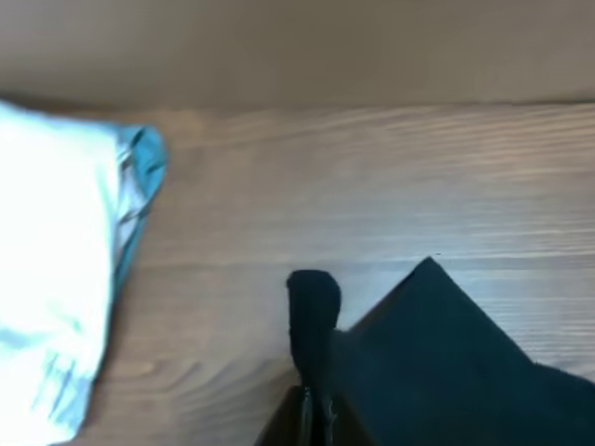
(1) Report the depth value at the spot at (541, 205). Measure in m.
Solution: 0.468 meters
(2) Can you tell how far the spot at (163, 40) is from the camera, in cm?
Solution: 40.3 centimeters
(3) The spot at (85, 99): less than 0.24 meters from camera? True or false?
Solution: false
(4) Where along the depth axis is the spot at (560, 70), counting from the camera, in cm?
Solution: 44.7 centimeters
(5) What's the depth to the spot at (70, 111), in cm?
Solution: 52.3 centimeters
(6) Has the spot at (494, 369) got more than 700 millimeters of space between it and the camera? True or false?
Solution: false
